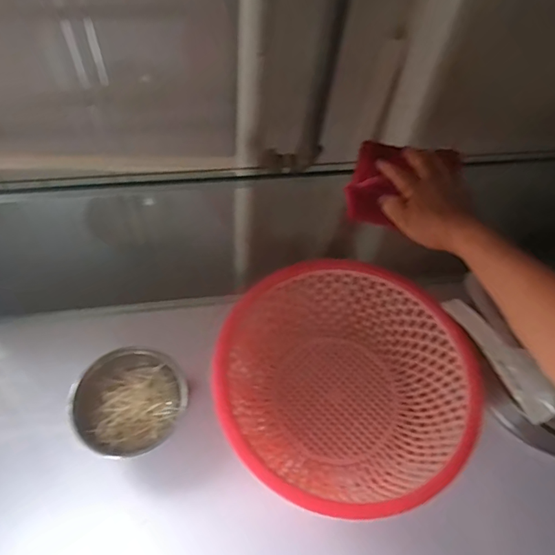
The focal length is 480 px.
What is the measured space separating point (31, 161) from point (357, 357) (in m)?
0.551

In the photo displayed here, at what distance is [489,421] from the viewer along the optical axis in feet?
2.426

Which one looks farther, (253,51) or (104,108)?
(104,108)

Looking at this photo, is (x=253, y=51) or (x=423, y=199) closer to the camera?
(x=253, y=51)

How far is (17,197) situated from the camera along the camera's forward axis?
22.32 inches

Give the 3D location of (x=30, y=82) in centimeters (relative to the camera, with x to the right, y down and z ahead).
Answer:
(-47.7, -37.6, 93.2)

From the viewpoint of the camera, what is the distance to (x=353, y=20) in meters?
0.715

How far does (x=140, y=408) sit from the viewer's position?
67.8 cm

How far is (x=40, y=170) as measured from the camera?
65.7cm

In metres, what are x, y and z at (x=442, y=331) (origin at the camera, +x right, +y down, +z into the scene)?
(0.236, 0.077, 0.692)

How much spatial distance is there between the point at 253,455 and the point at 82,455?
24.2 cm

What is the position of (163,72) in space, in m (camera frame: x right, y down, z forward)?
(-0.231, -0.415, 0.981)

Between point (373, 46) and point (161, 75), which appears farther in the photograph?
point (161, 75)

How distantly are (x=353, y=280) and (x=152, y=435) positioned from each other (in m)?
0.365

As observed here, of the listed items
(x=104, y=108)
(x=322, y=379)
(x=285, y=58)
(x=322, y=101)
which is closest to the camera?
(x=285, y=58)

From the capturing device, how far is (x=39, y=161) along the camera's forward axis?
0.660 metres

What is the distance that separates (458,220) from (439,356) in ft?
0.863

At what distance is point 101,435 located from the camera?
655 mm

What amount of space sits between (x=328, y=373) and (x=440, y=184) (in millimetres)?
341

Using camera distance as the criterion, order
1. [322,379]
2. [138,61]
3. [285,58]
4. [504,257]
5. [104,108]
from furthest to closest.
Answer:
[138,61]
[322,379]
[104,108]
[285,58]
[504,257]

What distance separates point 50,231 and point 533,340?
77.0 cm

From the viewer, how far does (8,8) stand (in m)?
0.864

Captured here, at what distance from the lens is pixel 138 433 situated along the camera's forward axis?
672mm
